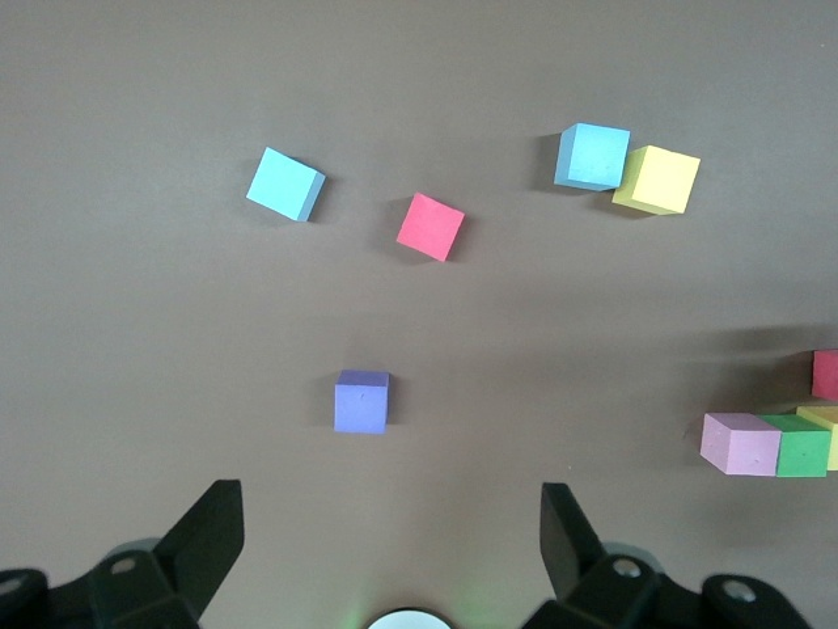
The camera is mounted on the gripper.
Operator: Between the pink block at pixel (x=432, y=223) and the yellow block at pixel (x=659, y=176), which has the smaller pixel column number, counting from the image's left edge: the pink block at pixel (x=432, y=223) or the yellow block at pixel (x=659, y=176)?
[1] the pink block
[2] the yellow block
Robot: [1] the pink block
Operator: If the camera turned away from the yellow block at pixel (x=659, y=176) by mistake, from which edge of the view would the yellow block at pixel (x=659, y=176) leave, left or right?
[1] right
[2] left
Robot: [1] right
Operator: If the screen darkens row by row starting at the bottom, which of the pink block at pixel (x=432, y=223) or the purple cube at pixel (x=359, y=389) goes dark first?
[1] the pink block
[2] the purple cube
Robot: [2] the purple cube
